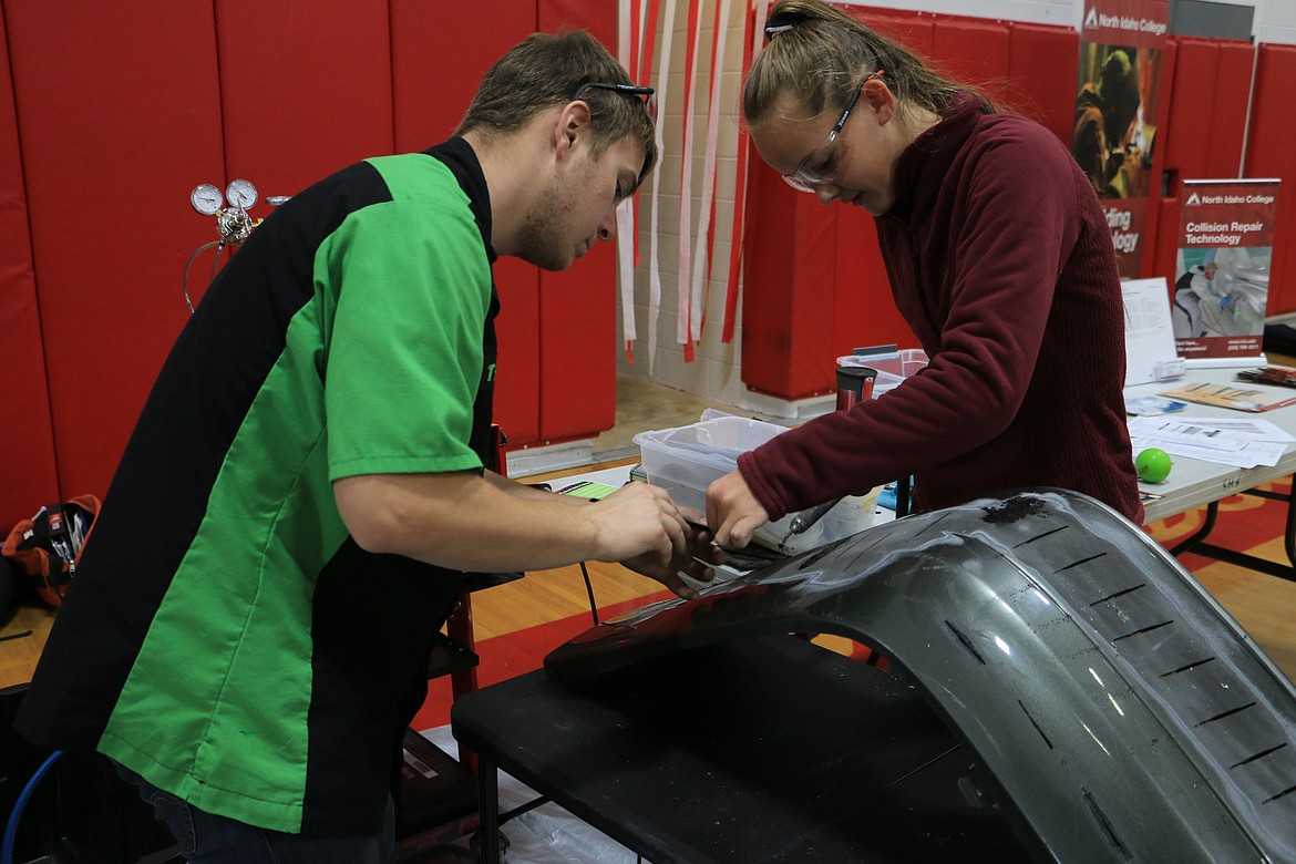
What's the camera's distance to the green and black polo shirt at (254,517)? I'd say 161.2 centimeters.
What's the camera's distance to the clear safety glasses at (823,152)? I'd say 201.7 centimeters.
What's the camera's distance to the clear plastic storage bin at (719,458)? I'd say 225.6 centimeters.
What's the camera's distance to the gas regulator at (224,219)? I'd say 275.6 centimeters.
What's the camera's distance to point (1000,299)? I'd say 184.6 centimeters.
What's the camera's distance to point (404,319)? I'd say 152.2 centimeters.
